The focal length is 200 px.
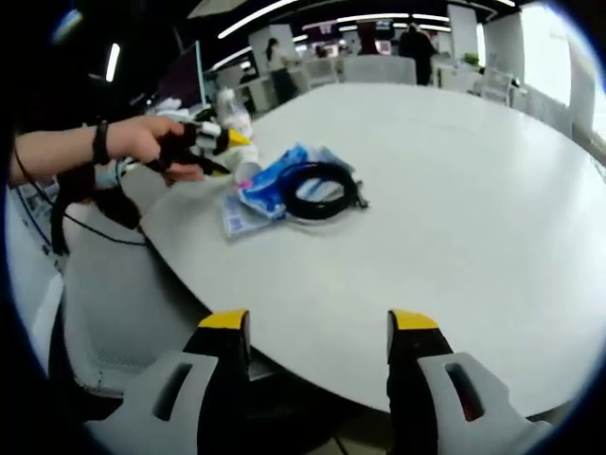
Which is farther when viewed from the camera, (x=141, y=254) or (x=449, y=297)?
(x=141, y=254)

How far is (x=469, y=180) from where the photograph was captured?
0.25 metres

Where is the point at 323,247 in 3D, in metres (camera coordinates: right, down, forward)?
(0.013, 0.030, 0.231)

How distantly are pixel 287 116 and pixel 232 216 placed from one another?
0.52 m

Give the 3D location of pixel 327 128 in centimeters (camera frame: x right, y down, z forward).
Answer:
(3.9, -23.9, 47.5)

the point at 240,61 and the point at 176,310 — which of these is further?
the point at 240,61

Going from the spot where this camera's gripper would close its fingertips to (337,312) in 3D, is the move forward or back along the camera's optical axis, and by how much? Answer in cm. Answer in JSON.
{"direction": "forward", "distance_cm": 4.7}

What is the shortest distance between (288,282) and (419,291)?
137 millimetres

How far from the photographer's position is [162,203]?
434 millimetres

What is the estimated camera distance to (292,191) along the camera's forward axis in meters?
0.28

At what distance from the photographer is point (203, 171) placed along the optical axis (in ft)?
1.07

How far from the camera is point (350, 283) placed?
193 millimetres

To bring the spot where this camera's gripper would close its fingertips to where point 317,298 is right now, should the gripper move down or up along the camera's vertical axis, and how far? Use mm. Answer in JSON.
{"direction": "down", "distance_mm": 20}

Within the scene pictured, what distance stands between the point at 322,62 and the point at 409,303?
3.22m

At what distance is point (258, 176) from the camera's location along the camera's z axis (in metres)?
0.33

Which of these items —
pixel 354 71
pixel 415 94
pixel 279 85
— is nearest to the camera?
pixel 415 94

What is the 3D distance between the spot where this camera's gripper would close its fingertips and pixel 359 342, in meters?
0.06

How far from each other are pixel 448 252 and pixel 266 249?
0.22 metres

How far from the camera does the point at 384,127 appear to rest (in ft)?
1.39

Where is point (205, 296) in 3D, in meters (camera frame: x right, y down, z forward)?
(-0.133, 0.093, 0.215)

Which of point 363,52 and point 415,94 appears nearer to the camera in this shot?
point 415,94

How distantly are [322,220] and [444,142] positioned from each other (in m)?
0.33

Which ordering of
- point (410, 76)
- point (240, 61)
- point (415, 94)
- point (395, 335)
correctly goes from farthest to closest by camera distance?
point (240, 61)
point (410, 76)
point (415, 94)
point (395, 335)

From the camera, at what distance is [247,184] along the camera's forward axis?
32.1 centimetres

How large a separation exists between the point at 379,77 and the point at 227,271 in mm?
1191

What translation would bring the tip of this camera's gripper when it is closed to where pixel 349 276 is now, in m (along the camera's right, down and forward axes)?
(0.027, 0.000, 0.071)

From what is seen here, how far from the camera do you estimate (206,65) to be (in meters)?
3.26
